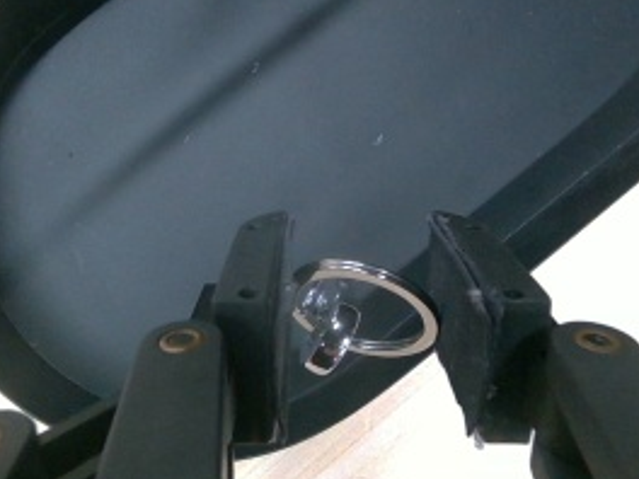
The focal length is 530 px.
[request] From where the camera is, is the point at 20,238 the more distant one compared to the point at 584,175?
[reply] no
[request] From where the camera is, is the point at 340,68 the more distant one compared to the point at 279,335?
[reply] yes
[request] From where the camera is, is the point at 468,378 the more distant one compared to the point at 231,124?
[reply] no
